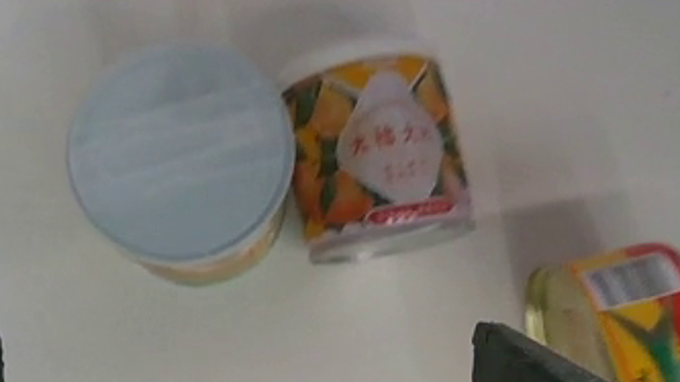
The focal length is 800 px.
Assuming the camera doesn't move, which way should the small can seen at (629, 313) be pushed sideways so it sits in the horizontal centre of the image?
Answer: left
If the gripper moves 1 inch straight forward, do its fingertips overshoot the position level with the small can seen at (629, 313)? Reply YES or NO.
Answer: NO
